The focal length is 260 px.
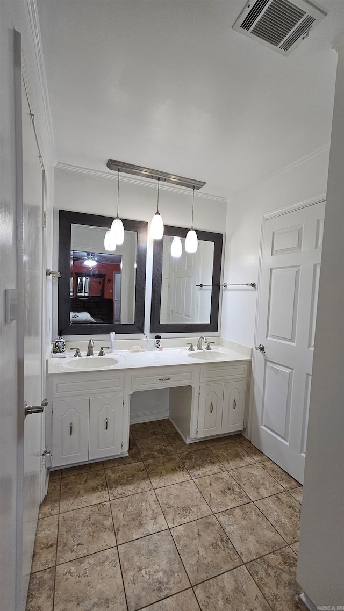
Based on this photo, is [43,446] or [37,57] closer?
[37,57]

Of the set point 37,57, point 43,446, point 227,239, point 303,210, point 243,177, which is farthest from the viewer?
point 227,239

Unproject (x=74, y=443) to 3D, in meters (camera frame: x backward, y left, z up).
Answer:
(-1.92, 0.71, -1.01)

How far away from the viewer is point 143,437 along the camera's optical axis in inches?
96.0

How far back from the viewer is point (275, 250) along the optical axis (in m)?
2.20

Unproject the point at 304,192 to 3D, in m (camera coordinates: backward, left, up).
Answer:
(-1.94, -0.98, 0.84)

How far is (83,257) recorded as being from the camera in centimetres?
236

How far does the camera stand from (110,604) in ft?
3.73

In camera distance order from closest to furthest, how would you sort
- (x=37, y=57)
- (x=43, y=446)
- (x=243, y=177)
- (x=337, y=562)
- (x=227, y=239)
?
1. (x=337, y=562)
2. (x=37, y=57)
3. (x=43, y=446)
4. (x=243, y=177)
5. (x=227, y=239)

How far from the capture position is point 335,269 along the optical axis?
1052 mm

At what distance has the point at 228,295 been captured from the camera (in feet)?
9.29

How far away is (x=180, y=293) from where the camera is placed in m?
2.77

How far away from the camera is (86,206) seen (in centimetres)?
235

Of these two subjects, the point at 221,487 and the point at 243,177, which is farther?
the point at 243,177

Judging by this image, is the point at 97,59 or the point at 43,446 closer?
the point at 97,59

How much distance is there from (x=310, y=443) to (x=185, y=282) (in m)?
1.89

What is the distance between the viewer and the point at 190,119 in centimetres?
160

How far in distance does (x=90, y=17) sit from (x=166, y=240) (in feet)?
5.61

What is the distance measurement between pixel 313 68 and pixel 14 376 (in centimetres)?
180

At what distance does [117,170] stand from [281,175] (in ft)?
4.53

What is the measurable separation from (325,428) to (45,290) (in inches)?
66.9

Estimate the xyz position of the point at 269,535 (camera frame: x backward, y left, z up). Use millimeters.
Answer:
(-1496, -557, -1313)

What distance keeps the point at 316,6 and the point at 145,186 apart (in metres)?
1.75
